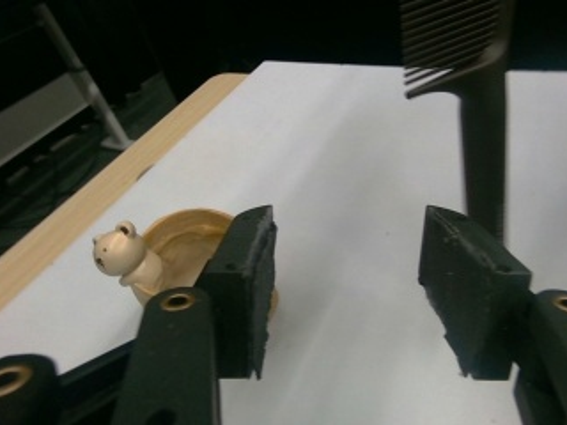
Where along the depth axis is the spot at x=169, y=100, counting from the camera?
Estimated at 2.159 meters.

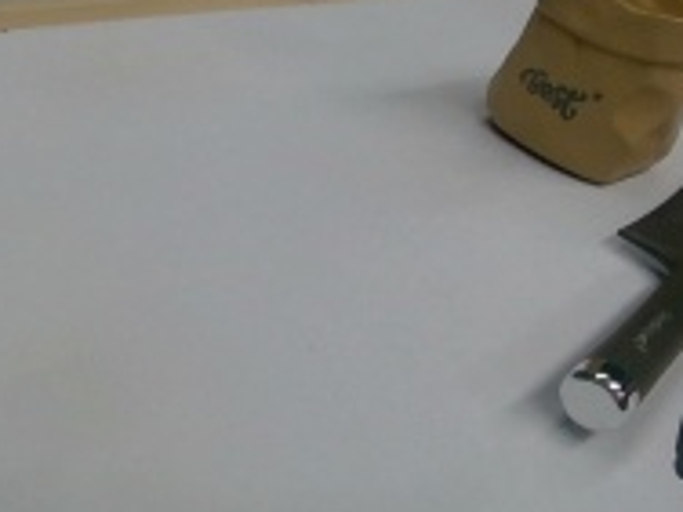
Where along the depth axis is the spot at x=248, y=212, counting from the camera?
Estimated at 0.295 meters.

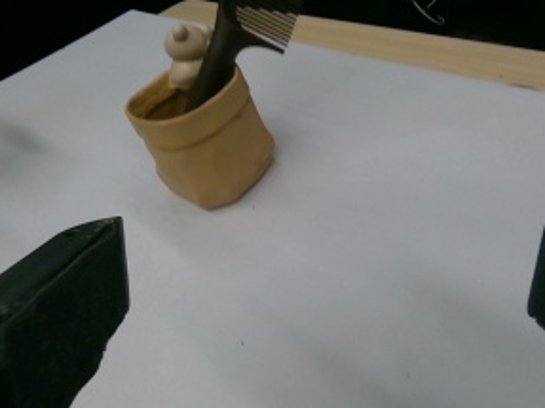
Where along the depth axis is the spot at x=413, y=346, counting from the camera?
Estimated at 0.194 meters.

